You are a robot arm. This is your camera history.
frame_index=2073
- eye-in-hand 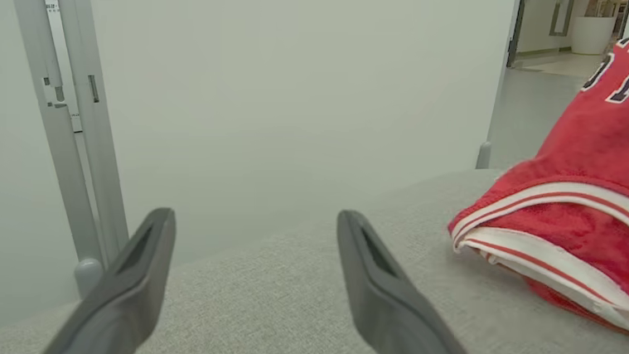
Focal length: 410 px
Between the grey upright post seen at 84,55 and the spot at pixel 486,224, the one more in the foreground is the spot at pixel 486,224.
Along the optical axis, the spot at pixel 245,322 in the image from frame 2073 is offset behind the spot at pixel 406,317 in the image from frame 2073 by 18.4 cm.
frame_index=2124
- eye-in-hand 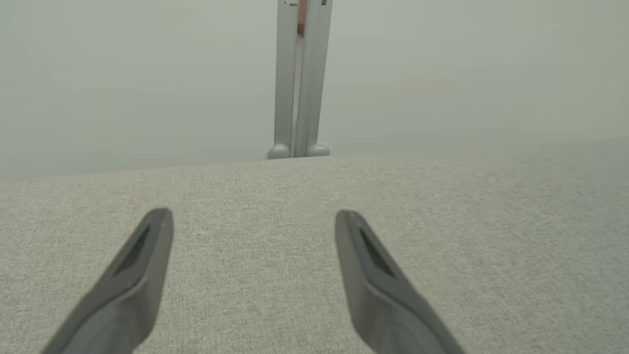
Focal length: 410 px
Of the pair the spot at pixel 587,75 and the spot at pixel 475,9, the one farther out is the spot at pixel 587,75.
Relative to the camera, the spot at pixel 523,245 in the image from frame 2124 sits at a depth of 29.6 cm.
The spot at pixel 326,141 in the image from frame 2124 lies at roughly 73.5 cm from the camera.
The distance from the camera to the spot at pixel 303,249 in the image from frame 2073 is 37.0 cm.
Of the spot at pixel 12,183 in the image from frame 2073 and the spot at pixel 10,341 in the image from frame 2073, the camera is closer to the spot at pixel 10,341 in the image from frame 2073.
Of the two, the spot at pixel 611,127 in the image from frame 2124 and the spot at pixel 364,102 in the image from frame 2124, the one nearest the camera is the spot at pixel 364,102 in the image from frame 2124.
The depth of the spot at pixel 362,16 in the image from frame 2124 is 64.4 cm.
